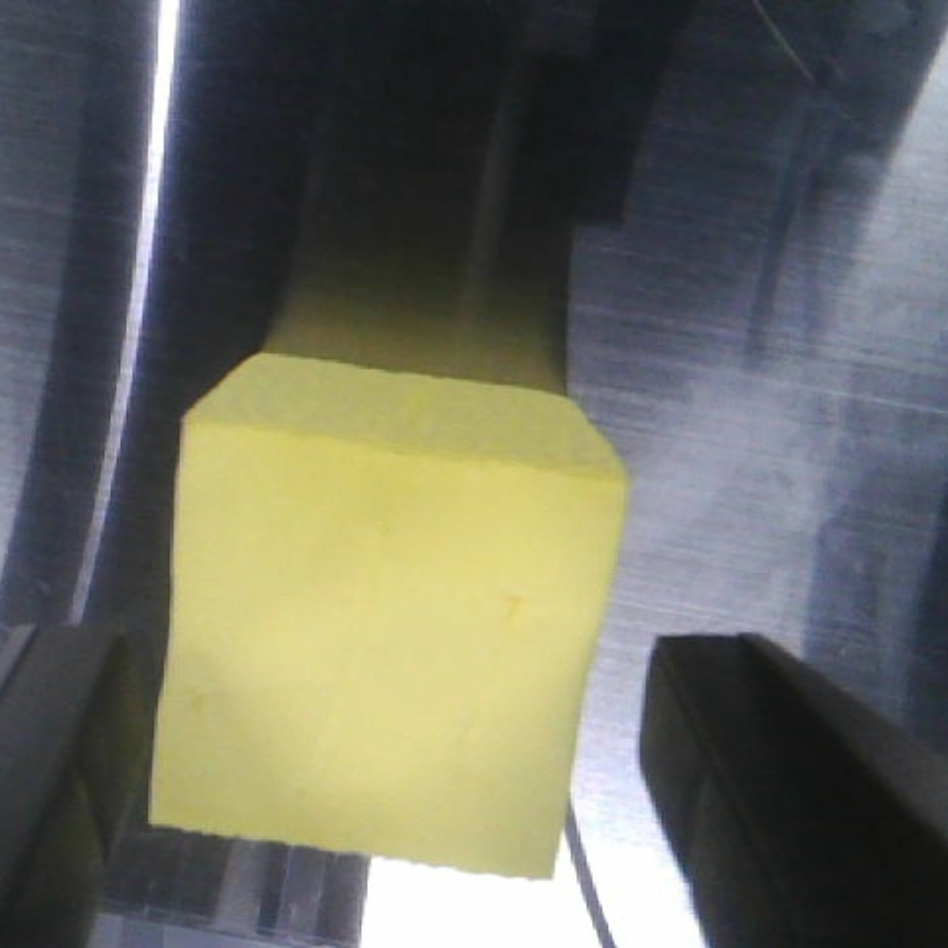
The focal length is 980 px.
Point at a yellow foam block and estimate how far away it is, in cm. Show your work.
Location: (397, 538)
Edges: (174, 583), (594, 642)
Size in pixels = sqrt((594 - 174)^2 + (642 - 583)^2) = 424 px
Real size: about 5.5 cm
Distance from the camera = focal length * real size / size in pixels = 980 * 5.5 / 424 = 12.7 cm
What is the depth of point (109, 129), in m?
0.168
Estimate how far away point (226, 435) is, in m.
0.126
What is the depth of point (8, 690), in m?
0.094
